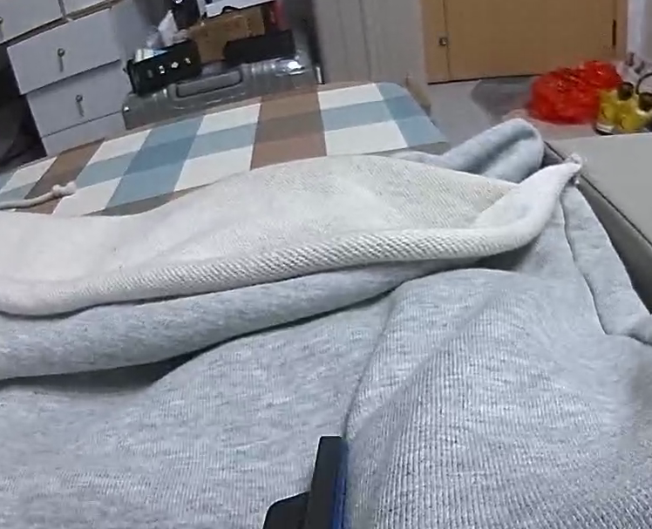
Operator: farther from camera: the grey hoodie near 265,408 than the checked bed near 197,145? Answer yes or no.
Robot: No.
Operator: Is it more than 83 centimeters from the camera to the spot at 76,81? Answer yes or no.
Robot: Yes.
Operator: Does the spot at 289,282 sit beyond the 10 centimeters mark from the camera? Answer yes or no.
Robot: Yes.
Operator: which is nearer, the spot at 259,278 or the spot at 549,323
Robot: The spot at 549,323.
Operator: which of the spot at 227,311 and the spot at 507,353 does the camera see from farther away
Robot: The spot at 227,311.
